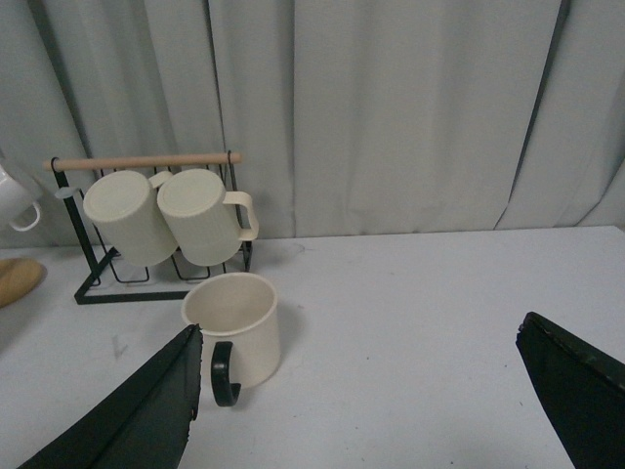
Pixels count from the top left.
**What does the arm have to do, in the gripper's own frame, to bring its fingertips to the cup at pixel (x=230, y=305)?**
10.2 centimeters to the left; 21.5 centimeters down; 26.7 centimeters forward

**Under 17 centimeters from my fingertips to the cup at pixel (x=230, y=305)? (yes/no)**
No

